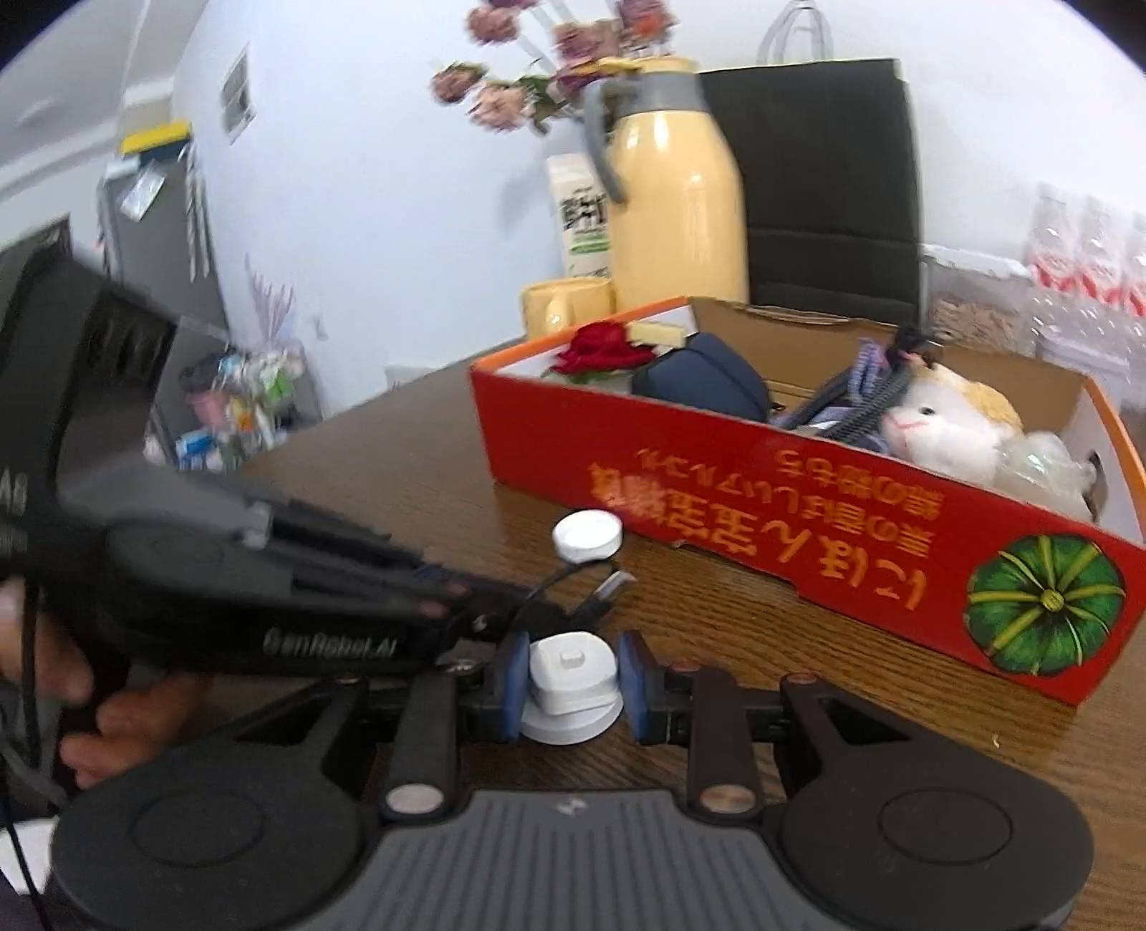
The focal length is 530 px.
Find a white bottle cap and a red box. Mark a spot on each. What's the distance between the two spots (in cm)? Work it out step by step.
White bottle cap: at (586, 535), depth ≈ 24.1 cm
Red box: at (881, 541), depth ≈ 15.9 cm
Difference across the image ≈ 9.8 cm
Depth difference = 24.1 - 15.9 = 8.2 cm
Straight-line distance = √(difference across the image² + depth difference²) = √(9.8² + 8.2²) = 12.8 cm
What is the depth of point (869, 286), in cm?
44.9
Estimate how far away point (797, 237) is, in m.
0.48
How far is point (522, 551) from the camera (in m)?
0.25
